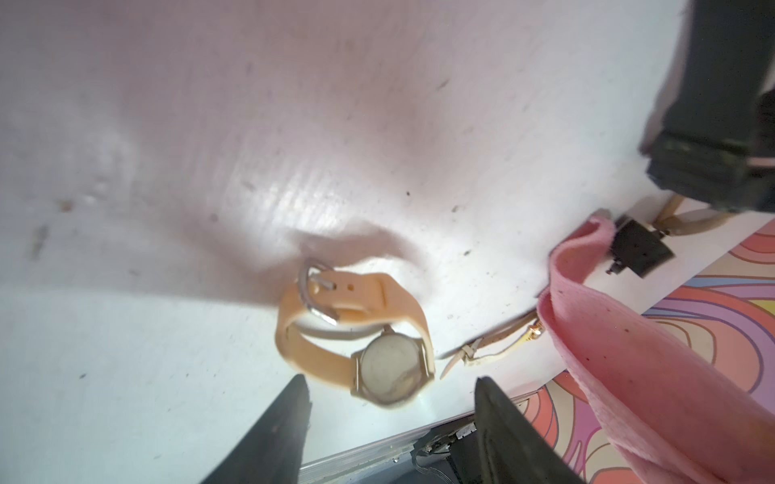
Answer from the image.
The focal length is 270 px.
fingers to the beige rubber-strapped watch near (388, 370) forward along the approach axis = 0.019 metres
